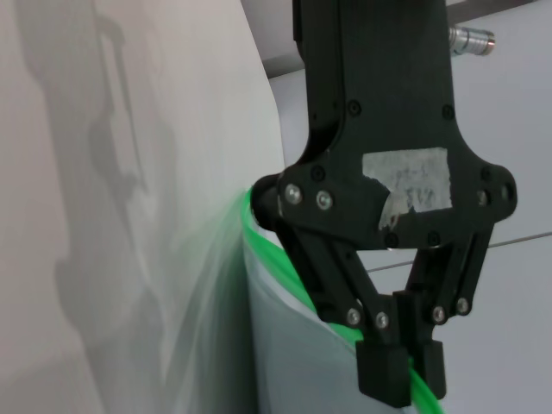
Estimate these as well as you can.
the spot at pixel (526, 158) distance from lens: 23.1 inches
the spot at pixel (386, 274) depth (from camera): 22.2 inches
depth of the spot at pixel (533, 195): 22.2 inches
